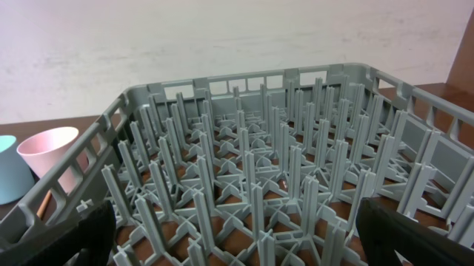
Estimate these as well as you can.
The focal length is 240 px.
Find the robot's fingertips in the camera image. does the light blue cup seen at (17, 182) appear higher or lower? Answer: Higher.
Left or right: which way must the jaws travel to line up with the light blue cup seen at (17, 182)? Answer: Left.
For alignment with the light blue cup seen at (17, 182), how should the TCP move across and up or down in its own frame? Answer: Left 13 in, down 6 in.
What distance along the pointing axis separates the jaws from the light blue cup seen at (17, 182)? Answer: Approx. 8 in.
